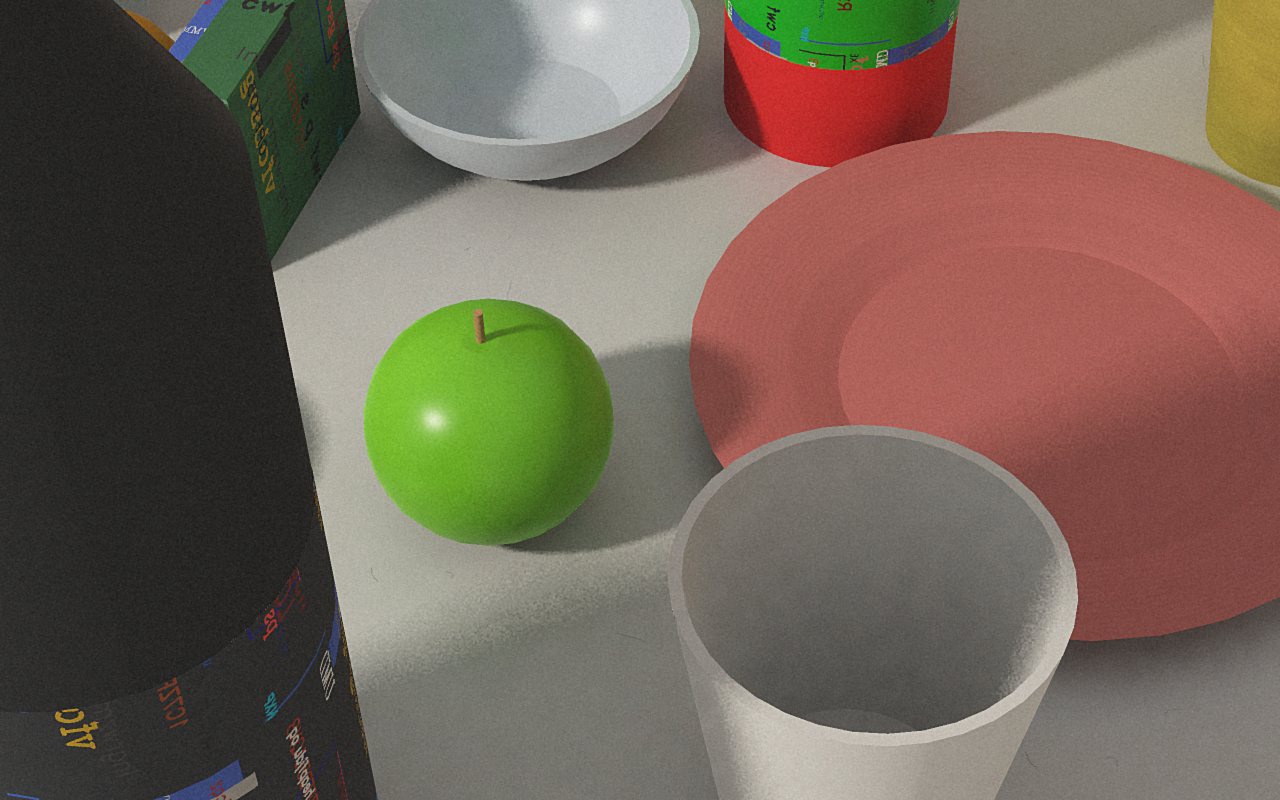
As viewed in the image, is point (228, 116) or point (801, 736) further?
point (801, 736)

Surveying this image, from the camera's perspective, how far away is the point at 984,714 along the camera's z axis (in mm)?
435

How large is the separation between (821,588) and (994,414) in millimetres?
120

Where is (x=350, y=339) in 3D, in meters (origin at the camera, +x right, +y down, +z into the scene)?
(-0.088, -0.018, 0.646)

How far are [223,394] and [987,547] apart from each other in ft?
0.697

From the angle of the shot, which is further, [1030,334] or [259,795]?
[1030,334]

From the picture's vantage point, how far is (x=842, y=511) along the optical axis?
50.3 cm

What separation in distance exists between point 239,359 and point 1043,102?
1.424 ft

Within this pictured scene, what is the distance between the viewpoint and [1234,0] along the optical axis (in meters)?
0.647

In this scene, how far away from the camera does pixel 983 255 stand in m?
0.660

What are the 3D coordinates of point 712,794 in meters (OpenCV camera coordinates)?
(0.018, 0.099, 0.533)

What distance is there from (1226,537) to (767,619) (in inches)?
5.50

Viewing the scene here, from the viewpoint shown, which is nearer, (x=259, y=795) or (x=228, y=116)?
(x=228, y=116)

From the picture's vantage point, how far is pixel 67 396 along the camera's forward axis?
1.037 ft

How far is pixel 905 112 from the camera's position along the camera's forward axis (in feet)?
2.251

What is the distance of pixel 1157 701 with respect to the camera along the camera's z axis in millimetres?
550

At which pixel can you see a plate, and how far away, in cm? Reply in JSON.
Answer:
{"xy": [1031, 348], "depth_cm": 63.2}

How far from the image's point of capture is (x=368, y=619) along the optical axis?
57.3 cm
